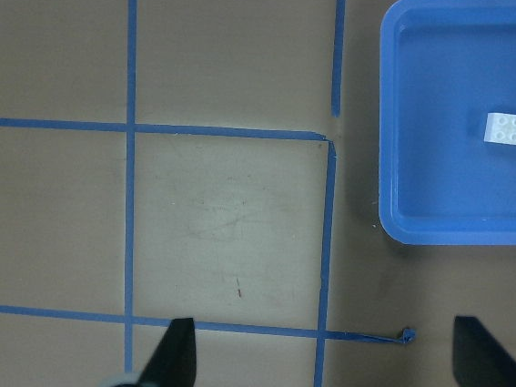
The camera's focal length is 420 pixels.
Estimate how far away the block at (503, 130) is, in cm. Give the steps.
Physical size ~ 3.2 cm
Edges: (502, 143), (505, 113)
Apparent size = sqrt((505 - 502)**2 + (143 - 113)**2) = 30 px
Depth = focal length * physical size / apparent size = 420 * 3.2 / 30 = 44.8 cm
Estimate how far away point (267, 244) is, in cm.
50.8
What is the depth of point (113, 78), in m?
0.500
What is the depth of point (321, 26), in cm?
47.7
